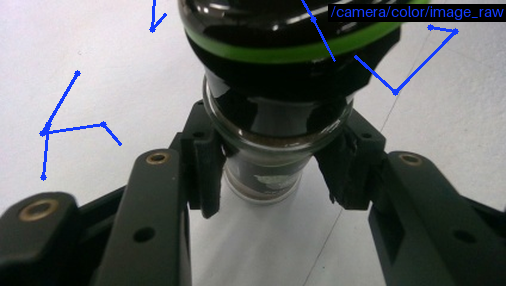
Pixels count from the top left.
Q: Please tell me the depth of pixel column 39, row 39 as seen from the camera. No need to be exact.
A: 7 inches.
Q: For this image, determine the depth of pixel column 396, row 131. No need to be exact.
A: 6 inches.
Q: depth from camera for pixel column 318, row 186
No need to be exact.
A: 6 inches.
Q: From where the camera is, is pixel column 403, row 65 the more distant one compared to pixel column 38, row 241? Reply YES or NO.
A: YES.
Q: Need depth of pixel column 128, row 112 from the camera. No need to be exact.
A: 6 inches.
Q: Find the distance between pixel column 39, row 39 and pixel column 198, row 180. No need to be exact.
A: 8 inches.
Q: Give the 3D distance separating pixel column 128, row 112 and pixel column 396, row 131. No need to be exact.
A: 6 inches.
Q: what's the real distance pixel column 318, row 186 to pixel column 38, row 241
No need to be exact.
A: 5 inches.
